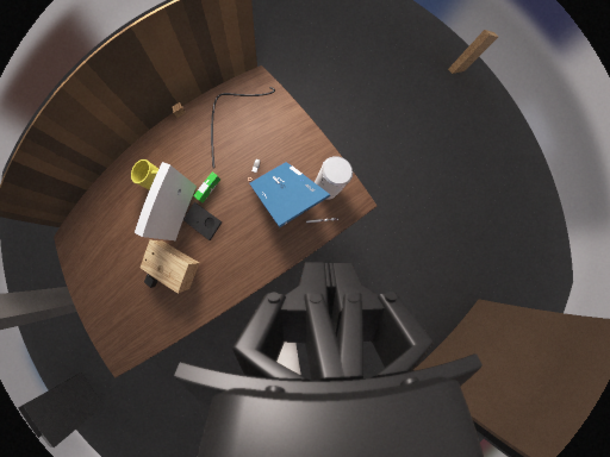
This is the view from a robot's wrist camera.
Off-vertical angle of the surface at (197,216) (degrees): 90 deg
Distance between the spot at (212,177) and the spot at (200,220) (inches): 4.3 in
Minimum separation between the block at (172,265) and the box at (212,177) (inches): 5.5 in
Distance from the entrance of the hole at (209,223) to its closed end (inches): 0.3 in
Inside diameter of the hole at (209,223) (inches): 1.1 in
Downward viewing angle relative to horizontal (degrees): 82 deg
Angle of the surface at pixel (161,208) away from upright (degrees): 0 deg
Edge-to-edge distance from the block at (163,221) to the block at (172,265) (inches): 0.6 in
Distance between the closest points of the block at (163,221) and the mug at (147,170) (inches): 2.0 in
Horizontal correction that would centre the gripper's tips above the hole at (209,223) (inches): 8.7 in
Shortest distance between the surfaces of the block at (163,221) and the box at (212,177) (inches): 0.8 in
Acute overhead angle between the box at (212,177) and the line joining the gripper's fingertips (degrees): 56 deg
